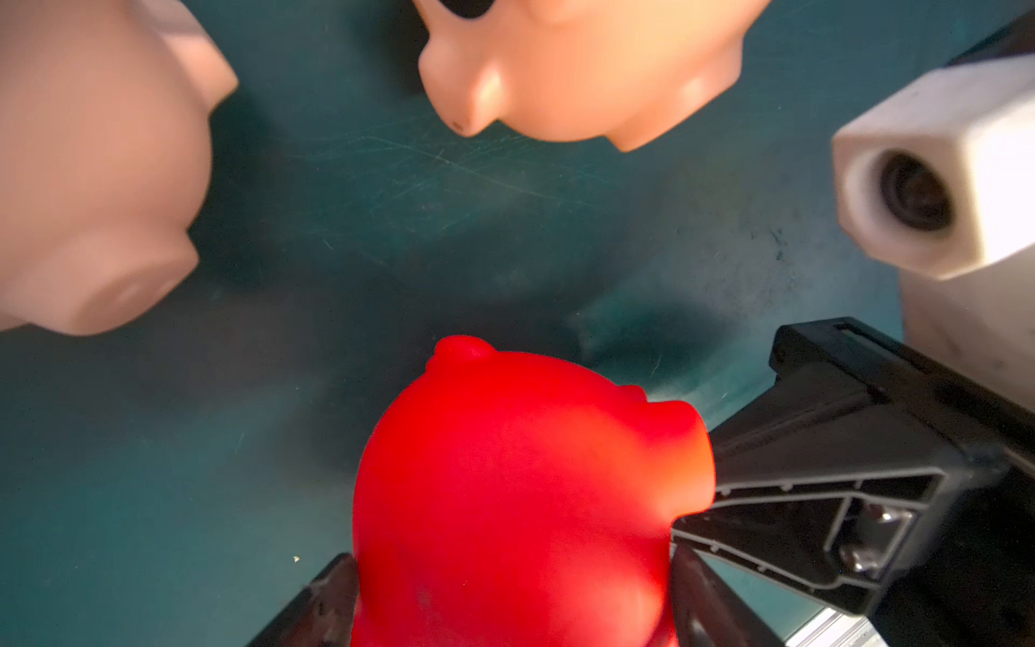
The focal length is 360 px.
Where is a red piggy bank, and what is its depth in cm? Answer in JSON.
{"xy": [530, 477], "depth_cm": 8.8}
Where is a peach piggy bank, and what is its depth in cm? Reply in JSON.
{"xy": [573, 70], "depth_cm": 8.2}
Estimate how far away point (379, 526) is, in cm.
9.1
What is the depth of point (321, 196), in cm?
13.2
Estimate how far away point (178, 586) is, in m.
0.147
